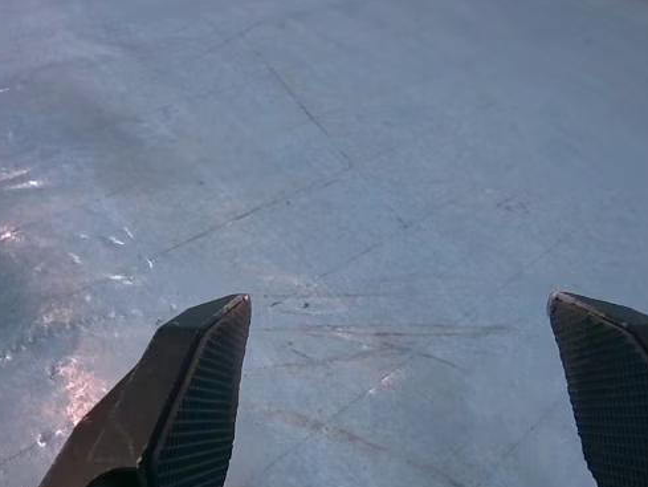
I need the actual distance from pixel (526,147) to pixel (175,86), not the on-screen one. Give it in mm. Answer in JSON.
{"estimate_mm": 165}
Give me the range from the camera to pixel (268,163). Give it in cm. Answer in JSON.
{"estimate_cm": 20.8}
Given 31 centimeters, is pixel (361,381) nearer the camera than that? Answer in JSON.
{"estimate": true}
